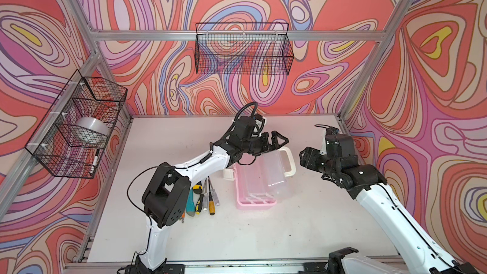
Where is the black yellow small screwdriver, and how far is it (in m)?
(198, 205), 0.886 m
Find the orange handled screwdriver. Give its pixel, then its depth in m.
(212, 205), 0.895 m
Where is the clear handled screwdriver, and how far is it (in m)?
(214, 196), 0.941 m
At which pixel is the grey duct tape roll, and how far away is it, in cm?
(92, 123), 75.5 cm
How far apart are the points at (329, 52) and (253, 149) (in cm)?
61.8
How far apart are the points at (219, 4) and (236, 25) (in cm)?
10.4
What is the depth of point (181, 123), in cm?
123.8
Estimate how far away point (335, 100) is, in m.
1.228
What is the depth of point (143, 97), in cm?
117.8
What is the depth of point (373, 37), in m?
0.928
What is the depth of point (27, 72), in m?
0.639
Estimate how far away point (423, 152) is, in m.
0.755
